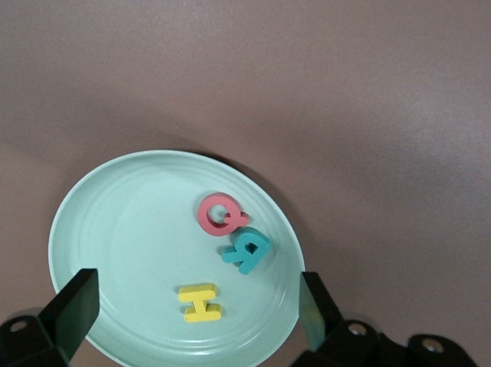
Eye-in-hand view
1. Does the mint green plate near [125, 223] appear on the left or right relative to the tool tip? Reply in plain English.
Left!
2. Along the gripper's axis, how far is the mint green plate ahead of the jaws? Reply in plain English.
I'd say 11.3cm.
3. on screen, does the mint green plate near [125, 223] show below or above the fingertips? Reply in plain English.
In the image, the mint green plate near [125, 223] is above the fingertips.
